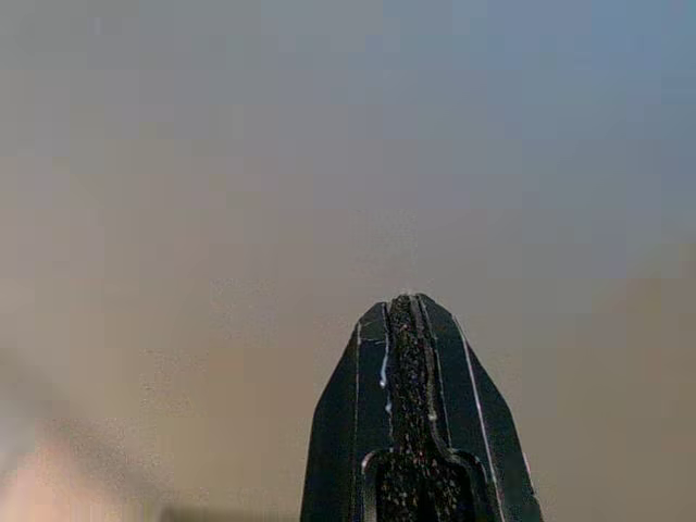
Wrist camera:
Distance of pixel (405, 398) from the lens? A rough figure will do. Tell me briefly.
Depth: 73 millimetres.
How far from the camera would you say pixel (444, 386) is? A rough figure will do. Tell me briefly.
Close to 73 millimetres.
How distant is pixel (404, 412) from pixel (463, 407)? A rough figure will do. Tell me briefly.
It comes to 10 millimetres.
